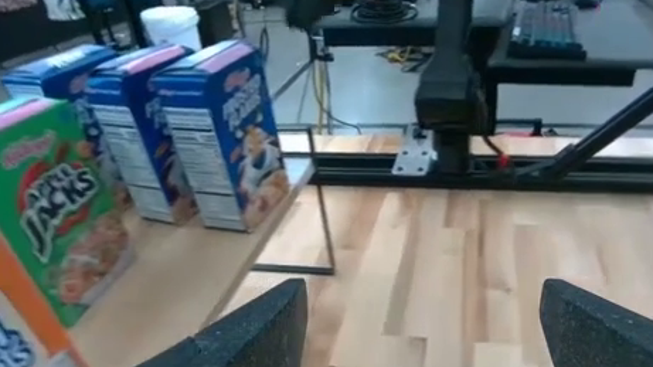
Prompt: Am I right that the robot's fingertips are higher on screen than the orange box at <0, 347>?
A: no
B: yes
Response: B: yes

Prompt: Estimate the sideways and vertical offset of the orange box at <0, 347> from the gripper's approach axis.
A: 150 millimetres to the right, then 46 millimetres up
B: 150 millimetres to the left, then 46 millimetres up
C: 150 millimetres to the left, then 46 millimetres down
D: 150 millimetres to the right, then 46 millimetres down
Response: C: 150 millimetres to the left, then 46 millimetres down

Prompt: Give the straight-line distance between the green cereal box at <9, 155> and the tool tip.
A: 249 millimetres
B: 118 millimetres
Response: A: 249 millimetres

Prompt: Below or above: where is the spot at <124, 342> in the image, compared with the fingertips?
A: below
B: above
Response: A: below

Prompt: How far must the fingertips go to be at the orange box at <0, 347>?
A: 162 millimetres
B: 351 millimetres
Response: A: 162 millimetres

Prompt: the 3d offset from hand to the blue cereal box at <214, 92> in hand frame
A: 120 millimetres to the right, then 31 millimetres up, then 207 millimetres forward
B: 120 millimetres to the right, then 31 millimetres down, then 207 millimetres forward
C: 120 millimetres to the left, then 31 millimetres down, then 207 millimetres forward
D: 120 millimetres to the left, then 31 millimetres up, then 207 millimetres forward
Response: D: 120 millimetres to the left, then 31 millimetres up, then 207 millimetres forward

